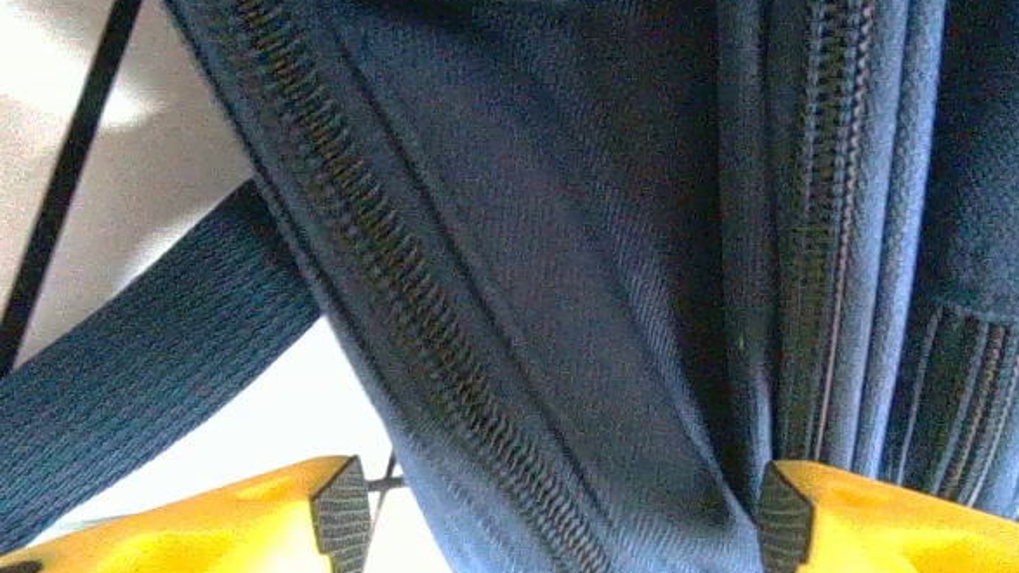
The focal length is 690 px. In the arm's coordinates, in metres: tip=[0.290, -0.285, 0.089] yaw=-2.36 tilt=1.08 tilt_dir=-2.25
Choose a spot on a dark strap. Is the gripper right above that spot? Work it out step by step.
Dark strap: at (176, 346)
Spot straight below the gripper: (562, 491)
Gap right in the picture ≈ -0.016 m
Gap up in the picture ≈ 0.015 m
Picture right, in the arm's axes = (cos(yaw), sin(yaw)) = (cos(-2.36), sin(-2.36)) = (-0.710, -0.704)
Picture up, in the arm's axes = (-sin(yaw), cos(yaw)) = (0.704, -0.710)
Move = gap right · picture right + gap up · picture up = -0.016 · (-0.710, -0.704) + 0.015 · (0.704, -0.710) = (0.022, 0.001) m
Goal = tip + move = (0.290, -0.285) + (0.022, 0.001) = (0.312, -0.284) m
Distance to move = √(0.022² + 0.001²) = 0.022 m
Lined up (within 0.02 m)? 0.022 ≥ 0.02, so no
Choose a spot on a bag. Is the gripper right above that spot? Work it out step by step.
Bag: at (842, 120)
Spot straight below the gripper: (562, 491)
Gap right in the picture ≈ 0.022 m
Gap up in the picture ≈ 0.050 m
Picture right, in the arm's axes = (cos(yaw), sin(yaw)) = (cos(-2.36), sin(-2.36)) = (-0.710, -0.704)
Picture up, in the arm's axes = (-sin(yaw), cos(yaw)) = (0.704, -0.710)
Move = gap right · picture right + gap up · picture up = 0.022 · (-0.710, -0.704) + 0.050 · (0.704, -0.710) = (0.020, -0.051) m
Goal = tip + move = (0.290, -0.285) + (0.020, -0.051) = (0.310, -0.336) m
Distance to move = √(0.020² + (-0.051)²) = 0.055 m
Lined up (within 0.02 m)? 0.055 ≥ 0.02, so no
